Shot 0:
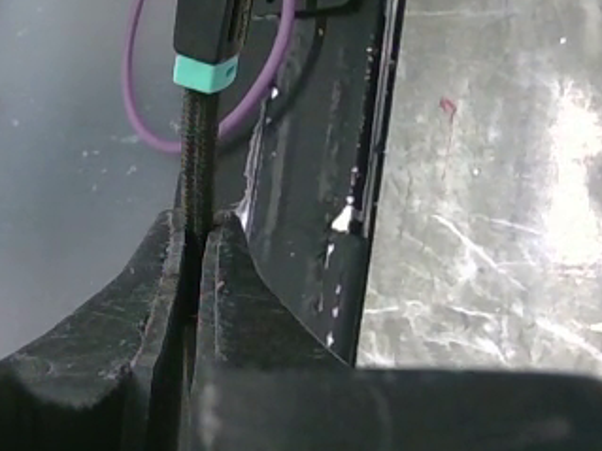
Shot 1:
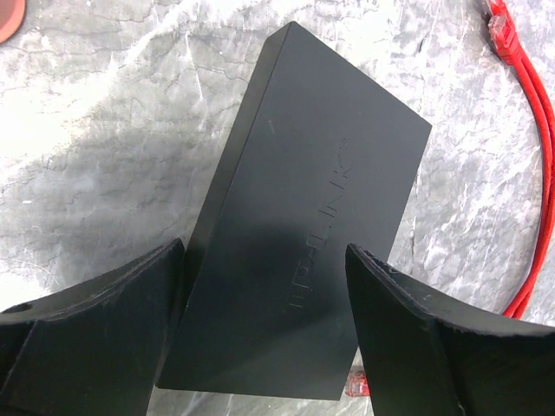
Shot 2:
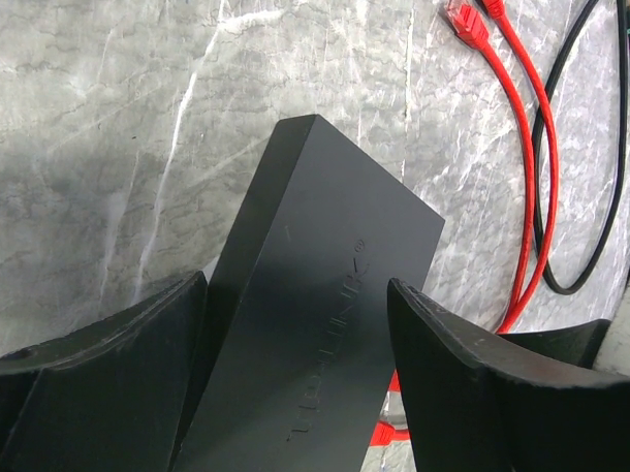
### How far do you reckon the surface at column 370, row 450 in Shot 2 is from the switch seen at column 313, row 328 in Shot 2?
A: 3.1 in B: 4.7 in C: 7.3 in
B: 4.7 in

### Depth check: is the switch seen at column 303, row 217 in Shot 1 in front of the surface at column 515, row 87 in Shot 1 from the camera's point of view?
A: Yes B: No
A: Yes

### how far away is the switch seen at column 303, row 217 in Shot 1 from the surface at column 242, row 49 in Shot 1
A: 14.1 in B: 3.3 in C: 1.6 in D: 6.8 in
B: 3.3 in

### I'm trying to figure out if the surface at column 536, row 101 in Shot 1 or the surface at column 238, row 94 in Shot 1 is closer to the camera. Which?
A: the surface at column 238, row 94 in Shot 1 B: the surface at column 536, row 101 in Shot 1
A: the surface at column 238, row 94 in Shot 1

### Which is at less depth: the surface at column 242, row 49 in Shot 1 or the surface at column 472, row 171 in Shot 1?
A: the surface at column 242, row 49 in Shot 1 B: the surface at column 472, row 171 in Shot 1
A: the surface at column 242, row 49 in Shot 1

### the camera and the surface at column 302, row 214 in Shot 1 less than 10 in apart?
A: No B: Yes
B: Yes

